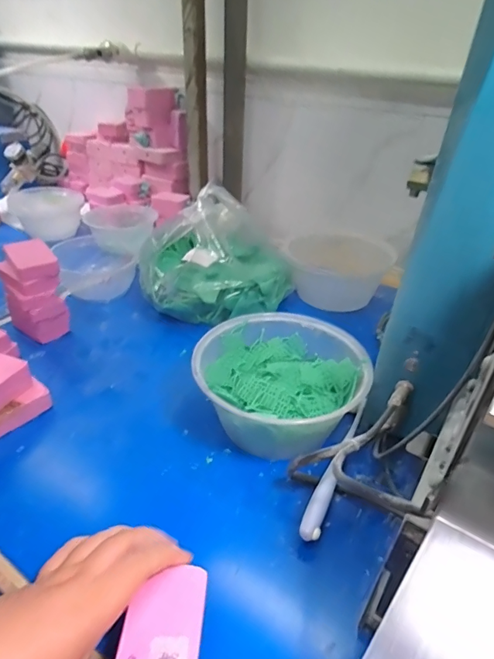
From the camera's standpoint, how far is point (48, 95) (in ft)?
3.454

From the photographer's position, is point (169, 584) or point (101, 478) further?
point (101, 478)

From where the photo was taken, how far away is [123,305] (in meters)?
0.627

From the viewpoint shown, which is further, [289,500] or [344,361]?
[344,361]

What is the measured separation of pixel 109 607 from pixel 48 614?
0.032 meters

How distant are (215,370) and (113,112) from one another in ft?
3.255

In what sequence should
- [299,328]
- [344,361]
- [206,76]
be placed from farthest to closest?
[206,76], [299,328], [344,361]

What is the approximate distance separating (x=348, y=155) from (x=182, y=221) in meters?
0.420

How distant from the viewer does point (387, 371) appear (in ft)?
1.239

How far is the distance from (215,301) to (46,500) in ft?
0.978

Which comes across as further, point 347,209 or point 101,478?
point 347,209

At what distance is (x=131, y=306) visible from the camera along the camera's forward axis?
0.624 m

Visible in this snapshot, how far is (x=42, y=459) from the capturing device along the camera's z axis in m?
0.393

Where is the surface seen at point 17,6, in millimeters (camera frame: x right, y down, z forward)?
(-584, -822, 1081)

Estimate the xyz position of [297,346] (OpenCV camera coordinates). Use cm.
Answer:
(5.6, 1.9, 47.6)

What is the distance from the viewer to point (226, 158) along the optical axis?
2.776ft

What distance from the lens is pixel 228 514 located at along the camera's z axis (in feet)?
1.170

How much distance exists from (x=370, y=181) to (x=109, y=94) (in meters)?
0.730

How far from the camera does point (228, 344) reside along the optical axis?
1.506 feet

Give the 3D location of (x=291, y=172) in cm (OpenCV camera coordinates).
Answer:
(8.7, -30.8, 83.8)

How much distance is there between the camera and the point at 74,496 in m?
0.362

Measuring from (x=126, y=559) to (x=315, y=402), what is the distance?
0.204m

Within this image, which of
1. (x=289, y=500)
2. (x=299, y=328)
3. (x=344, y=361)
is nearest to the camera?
(x=289, y=500)
